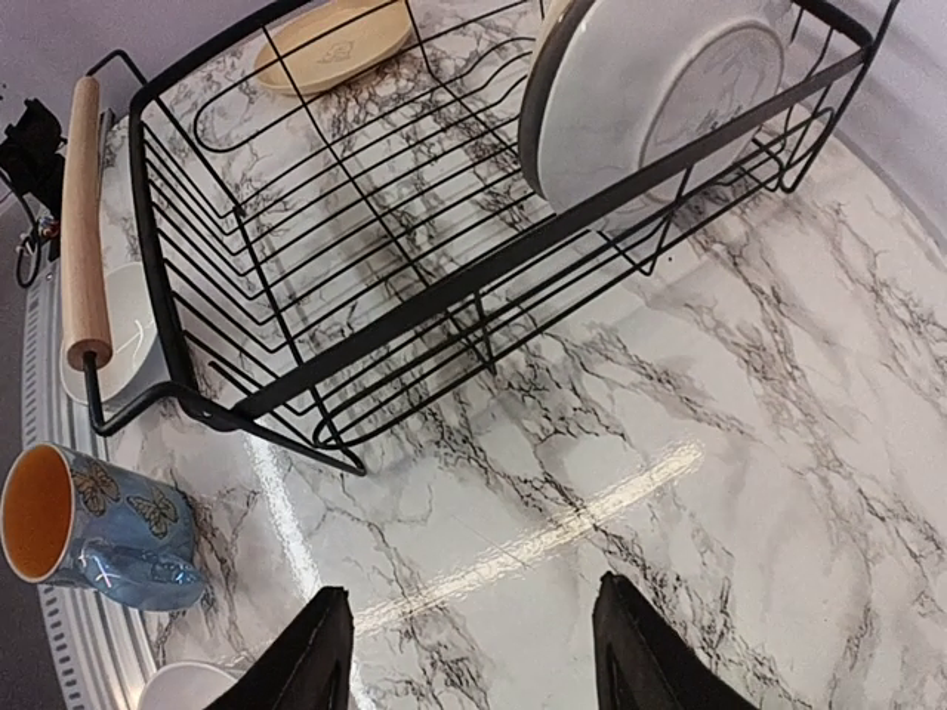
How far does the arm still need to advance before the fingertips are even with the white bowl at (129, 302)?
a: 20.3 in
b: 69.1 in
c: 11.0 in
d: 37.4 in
c
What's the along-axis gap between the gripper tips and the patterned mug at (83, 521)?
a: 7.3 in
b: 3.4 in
b
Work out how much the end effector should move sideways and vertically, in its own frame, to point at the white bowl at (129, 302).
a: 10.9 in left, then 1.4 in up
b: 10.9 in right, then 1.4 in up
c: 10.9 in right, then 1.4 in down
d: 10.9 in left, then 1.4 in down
d
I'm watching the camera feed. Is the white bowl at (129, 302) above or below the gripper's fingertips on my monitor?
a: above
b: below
a
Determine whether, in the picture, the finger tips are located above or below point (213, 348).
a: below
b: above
a
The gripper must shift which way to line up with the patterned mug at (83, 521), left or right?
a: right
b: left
b
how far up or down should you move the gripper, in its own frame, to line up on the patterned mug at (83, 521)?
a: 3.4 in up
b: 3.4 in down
b
